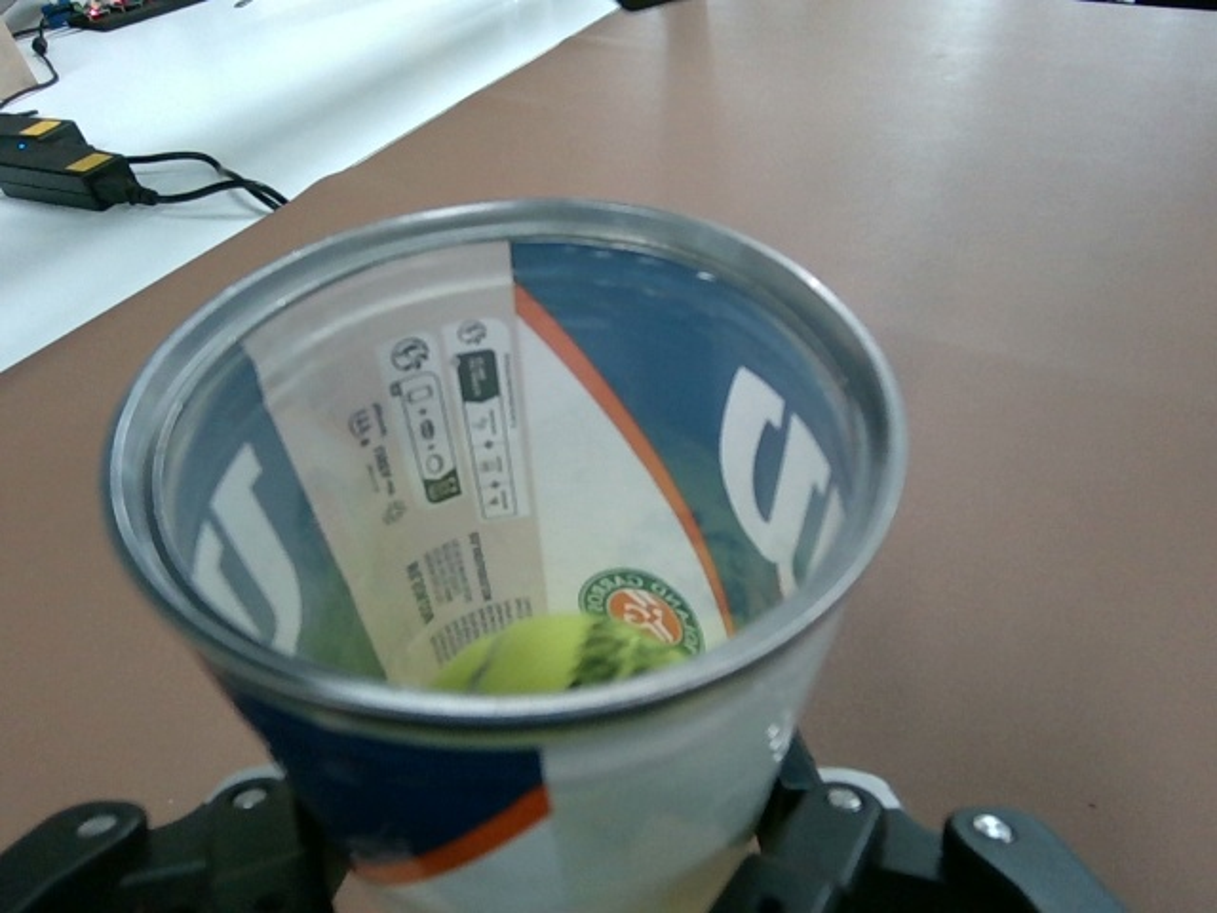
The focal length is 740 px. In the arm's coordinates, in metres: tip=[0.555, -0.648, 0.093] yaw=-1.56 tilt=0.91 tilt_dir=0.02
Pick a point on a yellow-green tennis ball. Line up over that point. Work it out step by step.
Yellow-green tennis ball: at (542, 657)
Spot straight below the gripper: (591, 875)
Offset right in the picture: about -0.007 m
Offset up in the picture: about 0.024 m
Picture right, in the arm's axes = (cos(yaw), sin(yaw)) = (cos(-1.56), sin(-1.56)) = (0.011, -1.000)
Picture up, in the arm's axes = (-sin(yaw), cos(yaw)) = (1.000, 0.011)
Move = offset right * picture right + offset up * picture up = -0.007 * (0.011, -1.000) + 0.024 * (1.000, 0.011) = (0.024, 0.007) m
Goal = tip + move = (0.555, -0.648) + (0.024, 0.007) = (0.579, -0.641) m
Distance to move = sqrt(0.024^2 + 0.007^2) = 0.025 m
Lined up to begin with (within 0.02 m)? 0.025 >= 0.02, so no
